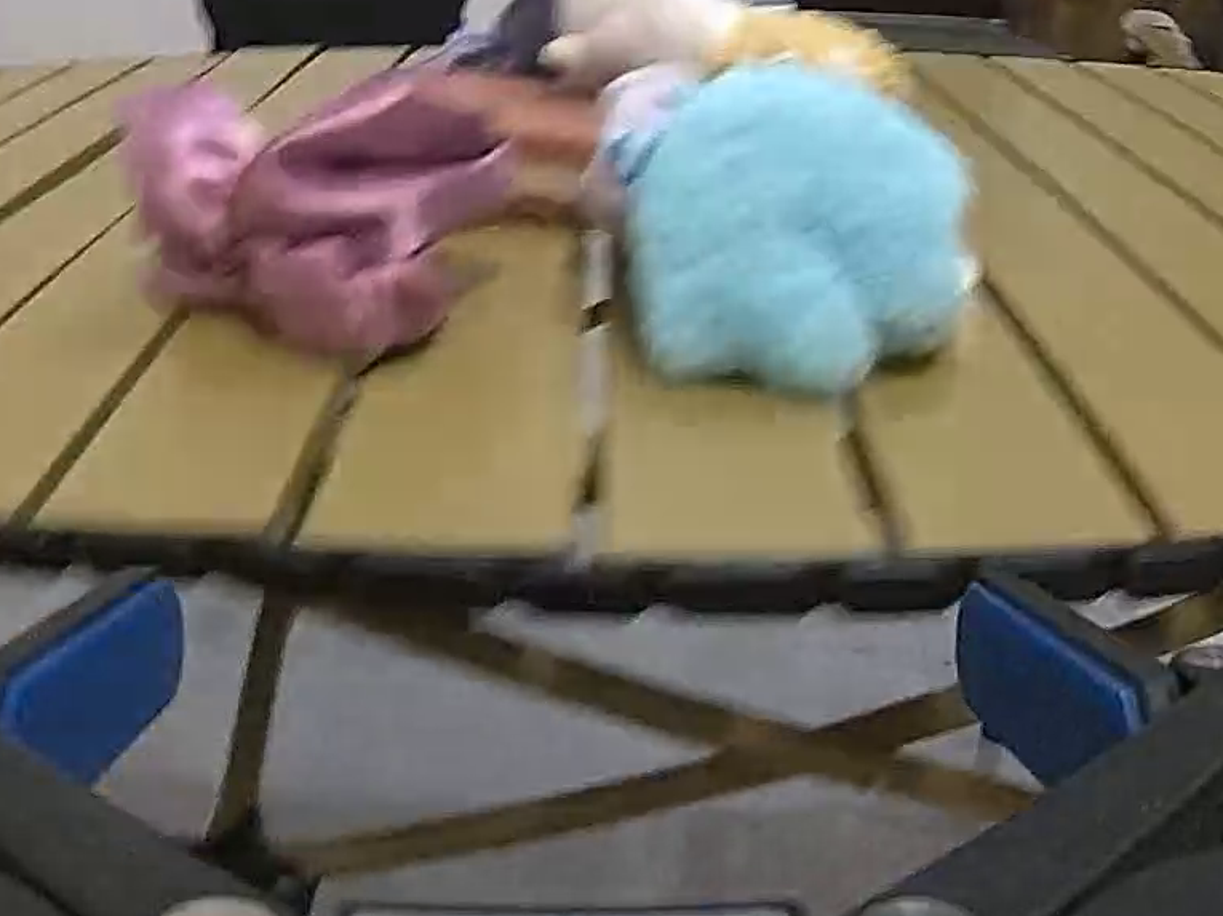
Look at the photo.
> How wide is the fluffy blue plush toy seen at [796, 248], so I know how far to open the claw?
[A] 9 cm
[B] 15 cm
A
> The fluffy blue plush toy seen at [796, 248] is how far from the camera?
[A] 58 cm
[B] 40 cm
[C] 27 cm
C
